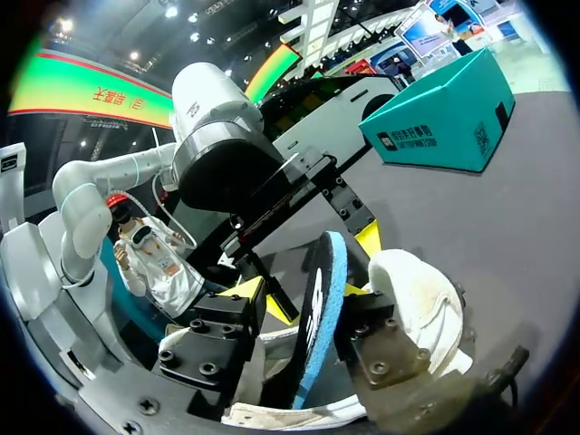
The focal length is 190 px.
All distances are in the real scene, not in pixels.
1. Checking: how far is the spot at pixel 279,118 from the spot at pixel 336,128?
791 millimetres
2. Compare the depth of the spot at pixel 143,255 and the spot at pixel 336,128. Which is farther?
the spot at pixel 336,128
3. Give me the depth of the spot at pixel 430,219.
223 millimetres
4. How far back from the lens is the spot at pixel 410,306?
66 millimetres
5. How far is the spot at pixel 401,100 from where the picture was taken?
479 millimetres
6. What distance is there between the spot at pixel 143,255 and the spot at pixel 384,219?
1284 millimetres
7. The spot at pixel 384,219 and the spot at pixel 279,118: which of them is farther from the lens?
the spot at pixel 279,118
